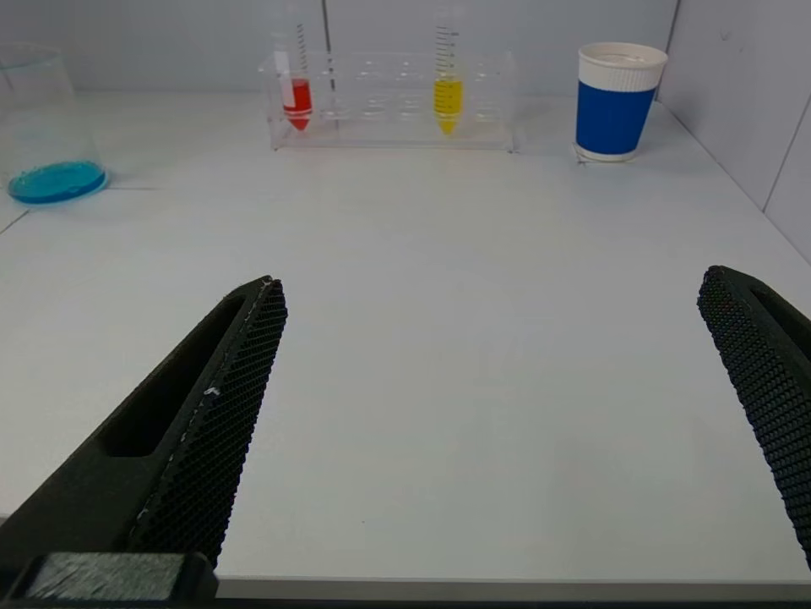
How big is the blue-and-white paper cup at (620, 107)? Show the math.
Physical size: about 11.0 cm
Edge pixels: (618, 160), (623, 43)
Apparent size = sqrt((623 - 618)^2 + (160 - 43)^2) = 117 px
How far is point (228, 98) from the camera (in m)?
0.656
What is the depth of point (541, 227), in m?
0.427
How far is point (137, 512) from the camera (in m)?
0.068
